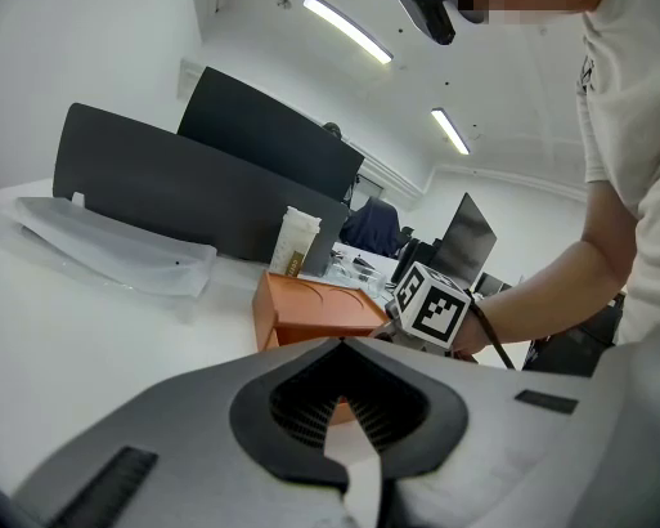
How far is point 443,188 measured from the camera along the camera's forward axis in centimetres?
399.2

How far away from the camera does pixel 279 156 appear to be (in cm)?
57.1

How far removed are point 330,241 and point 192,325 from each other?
43.7cm

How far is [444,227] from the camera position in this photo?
3.87 m

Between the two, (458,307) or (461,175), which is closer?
(458,307)

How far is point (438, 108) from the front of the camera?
2.08m

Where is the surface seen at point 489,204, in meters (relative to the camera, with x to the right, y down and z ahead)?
(3.264, -1.140, 3.125)

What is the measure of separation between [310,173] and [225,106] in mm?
355

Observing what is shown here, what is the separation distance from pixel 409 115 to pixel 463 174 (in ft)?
6.09

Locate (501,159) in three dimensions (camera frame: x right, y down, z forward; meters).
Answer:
(3.624, -2.114, 2.861)

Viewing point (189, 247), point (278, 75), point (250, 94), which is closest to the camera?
point (189, 247)

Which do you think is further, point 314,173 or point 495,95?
point 495,95

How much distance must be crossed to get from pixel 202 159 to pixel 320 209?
0.34m

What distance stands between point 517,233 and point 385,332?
4.17 meters

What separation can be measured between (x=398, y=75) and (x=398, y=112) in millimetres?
1043

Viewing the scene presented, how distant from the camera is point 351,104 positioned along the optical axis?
287.3cm

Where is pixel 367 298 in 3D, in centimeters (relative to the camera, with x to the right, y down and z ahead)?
(8.9, 8.3, 46.3)

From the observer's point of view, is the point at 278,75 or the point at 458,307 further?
the point at 278,75

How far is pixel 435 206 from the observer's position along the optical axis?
4.11 metres

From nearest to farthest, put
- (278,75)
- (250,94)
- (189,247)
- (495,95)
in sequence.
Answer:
(189,247) → (250,94) → (495,95) → (278,75)

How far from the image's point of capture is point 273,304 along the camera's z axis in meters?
0.28

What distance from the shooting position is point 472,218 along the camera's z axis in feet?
2.10

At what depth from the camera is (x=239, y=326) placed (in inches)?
12.29
